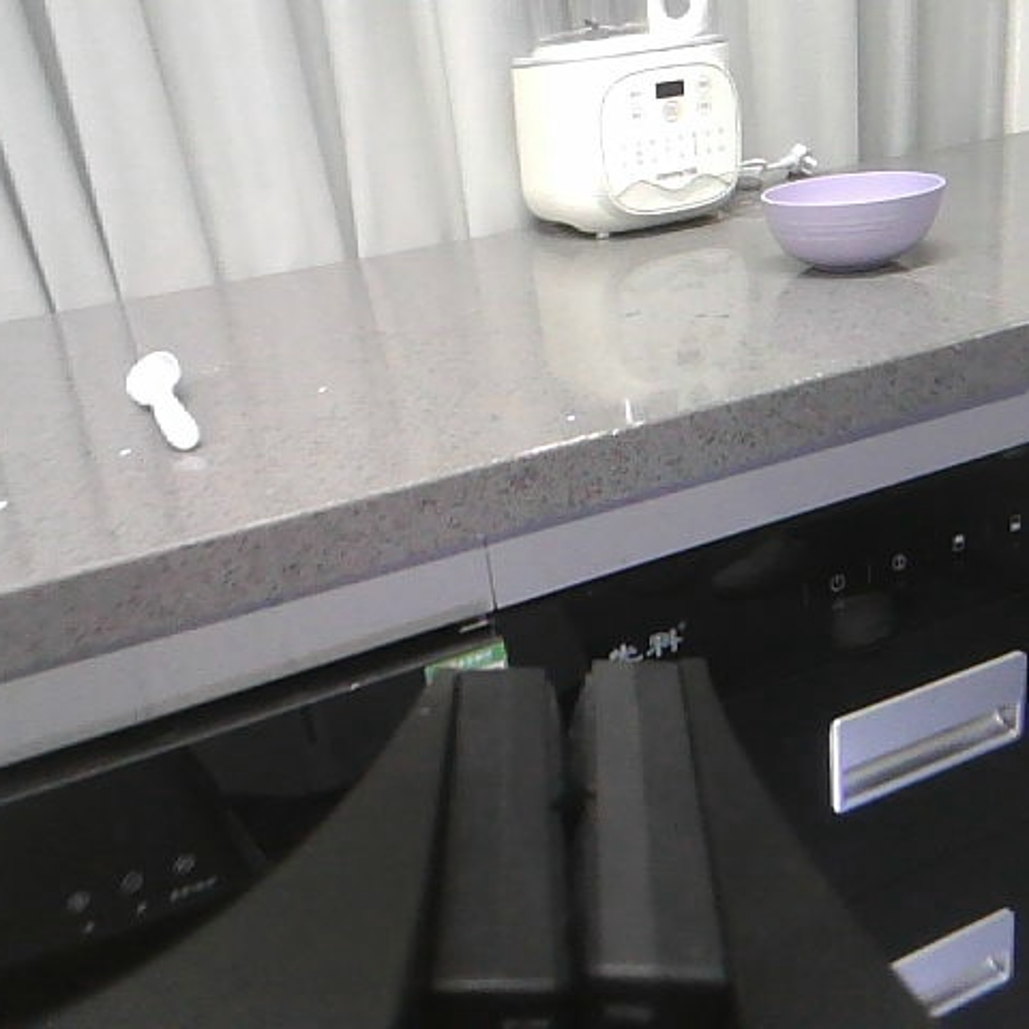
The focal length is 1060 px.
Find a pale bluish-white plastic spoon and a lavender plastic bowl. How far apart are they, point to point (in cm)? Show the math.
Pale bluish-white plastic spoon: at (155, 374), depth ≈ 69.7 cm
Lavender plastic bowl: at (845, 224), depth ≈ 76.5 cm
Difference in the image plane ≈ 48.3 cm
Depth difference = 76.5 − 69.7 = 6.8 cm
Straight-line distance = √(difference in the image plane² + depth difference²) = √(48.3² + 6.8²) = 48.8 cm
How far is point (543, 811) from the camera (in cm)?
9.4
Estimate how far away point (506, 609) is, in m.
0.58
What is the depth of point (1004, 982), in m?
0.88
